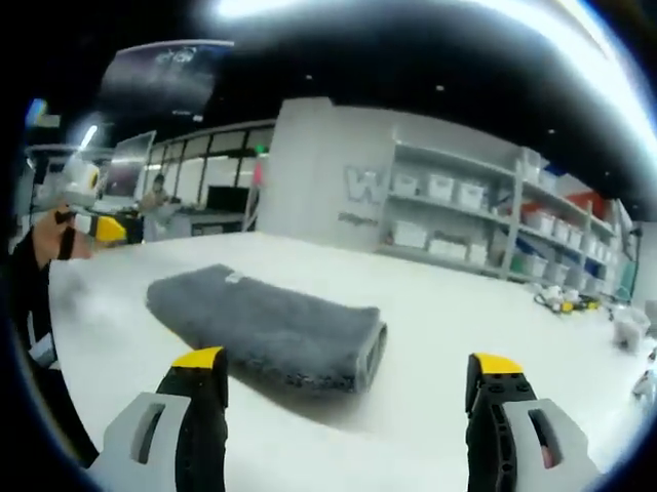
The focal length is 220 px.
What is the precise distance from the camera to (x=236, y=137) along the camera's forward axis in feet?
11.083

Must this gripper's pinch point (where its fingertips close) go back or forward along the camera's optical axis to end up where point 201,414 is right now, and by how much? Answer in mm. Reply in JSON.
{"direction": "back", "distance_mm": 76}

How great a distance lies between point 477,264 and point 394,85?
2.363 metres

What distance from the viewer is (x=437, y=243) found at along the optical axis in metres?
2.287

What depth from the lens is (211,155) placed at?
3.509m

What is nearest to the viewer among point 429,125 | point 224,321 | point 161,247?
point 224,321

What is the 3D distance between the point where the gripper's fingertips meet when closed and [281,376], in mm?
78

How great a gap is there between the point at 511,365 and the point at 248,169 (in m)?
4.106

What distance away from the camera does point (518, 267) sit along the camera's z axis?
225.7cm

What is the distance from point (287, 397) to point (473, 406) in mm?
160

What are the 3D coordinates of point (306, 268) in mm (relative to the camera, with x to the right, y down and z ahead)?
(-106, 38, 624)

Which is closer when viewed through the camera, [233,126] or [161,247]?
[161,247]

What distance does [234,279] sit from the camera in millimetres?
333

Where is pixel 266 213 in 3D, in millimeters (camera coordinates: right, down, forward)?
(-1029, -552, 2768)

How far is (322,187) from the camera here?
2.746 m

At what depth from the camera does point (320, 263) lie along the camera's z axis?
0.710m

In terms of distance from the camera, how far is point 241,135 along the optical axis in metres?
3.356

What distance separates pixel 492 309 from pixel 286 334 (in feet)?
1.791

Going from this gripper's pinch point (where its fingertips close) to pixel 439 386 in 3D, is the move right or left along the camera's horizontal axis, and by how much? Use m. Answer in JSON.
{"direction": "right", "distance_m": 0.099}

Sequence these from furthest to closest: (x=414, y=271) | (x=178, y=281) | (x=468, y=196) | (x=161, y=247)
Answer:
(x=468, y=196), (x=414, y=271), (x=161, y=247), (x=178, y=281)

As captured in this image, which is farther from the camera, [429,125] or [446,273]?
[429,125]

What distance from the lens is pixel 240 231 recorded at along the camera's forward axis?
270.0cm

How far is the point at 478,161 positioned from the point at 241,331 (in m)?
2.453

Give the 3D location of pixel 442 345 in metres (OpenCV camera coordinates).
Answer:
(0.155, 0.141, 0.292)

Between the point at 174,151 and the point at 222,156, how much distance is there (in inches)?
72.42

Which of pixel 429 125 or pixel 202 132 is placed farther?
pixel 202 132

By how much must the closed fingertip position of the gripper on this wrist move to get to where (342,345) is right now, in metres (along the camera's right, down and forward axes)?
(-0.012, 0.037, 0.079)
